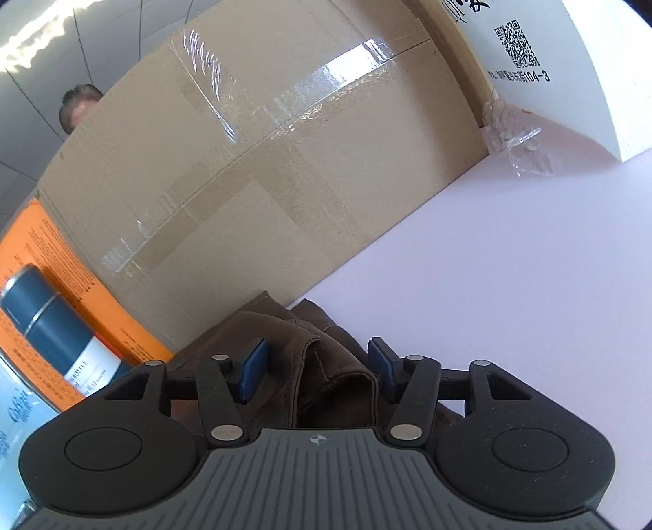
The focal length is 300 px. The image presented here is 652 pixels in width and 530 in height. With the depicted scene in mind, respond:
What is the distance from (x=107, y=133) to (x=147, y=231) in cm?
9.8

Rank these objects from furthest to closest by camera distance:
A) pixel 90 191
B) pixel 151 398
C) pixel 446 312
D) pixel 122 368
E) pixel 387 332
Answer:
1. pixel 122 368
2. pixel 90 191
3. pixel 387 332
4. pixel 446 312
5. pixel 151 398

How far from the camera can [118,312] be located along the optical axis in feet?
0.897

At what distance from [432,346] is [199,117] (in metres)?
0.234

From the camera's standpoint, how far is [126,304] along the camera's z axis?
253 mm

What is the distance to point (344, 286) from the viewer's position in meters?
0.261

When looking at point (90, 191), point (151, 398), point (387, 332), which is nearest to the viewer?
point (151, 398)

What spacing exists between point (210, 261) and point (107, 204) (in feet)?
0.363

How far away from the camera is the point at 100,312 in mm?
264

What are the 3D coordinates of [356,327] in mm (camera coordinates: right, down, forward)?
(29, 39, 210)

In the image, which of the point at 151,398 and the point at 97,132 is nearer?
the point at 151,398

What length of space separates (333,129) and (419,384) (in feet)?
0.707

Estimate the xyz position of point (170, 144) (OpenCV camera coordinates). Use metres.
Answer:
(-0.117, -0.103, 0.212)

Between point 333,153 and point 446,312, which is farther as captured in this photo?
point 333,153

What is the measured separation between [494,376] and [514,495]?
0.044m

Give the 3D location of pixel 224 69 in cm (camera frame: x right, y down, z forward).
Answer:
(-7.3, -16.2, 19.8)

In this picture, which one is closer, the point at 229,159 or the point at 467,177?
the point at 229,159

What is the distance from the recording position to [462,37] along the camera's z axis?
231 mm

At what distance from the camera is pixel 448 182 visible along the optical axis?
271 millimetres

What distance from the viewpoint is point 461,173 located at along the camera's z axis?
27.0 centimetres

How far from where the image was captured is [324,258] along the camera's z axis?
0.906 ft

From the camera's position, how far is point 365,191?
10.19 inches

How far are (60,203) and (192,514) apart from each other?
299mm
